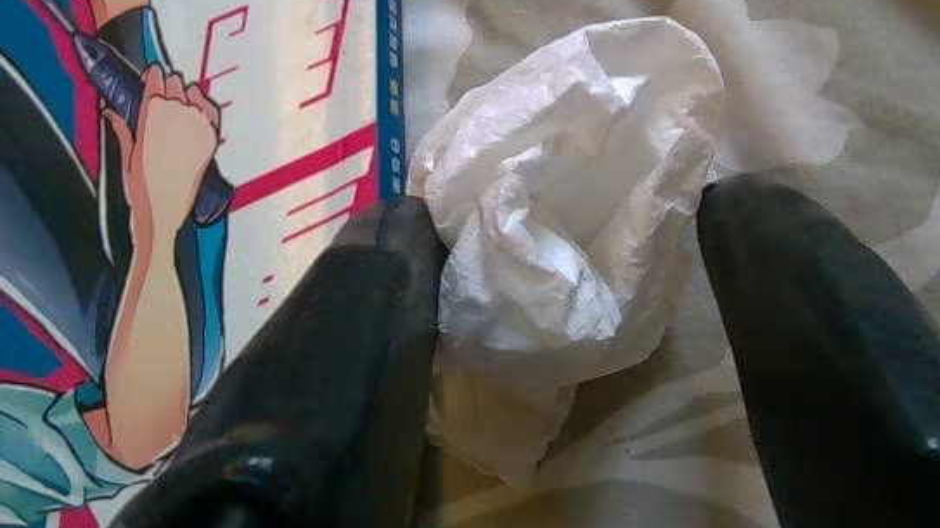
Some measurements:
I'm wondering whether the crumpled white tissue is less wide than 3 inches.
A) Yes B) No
A
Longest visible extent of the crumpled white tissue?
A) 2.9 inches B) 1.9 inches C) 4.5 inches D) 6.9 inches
A
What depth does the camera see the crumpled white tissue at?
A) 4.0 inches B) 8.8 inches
A
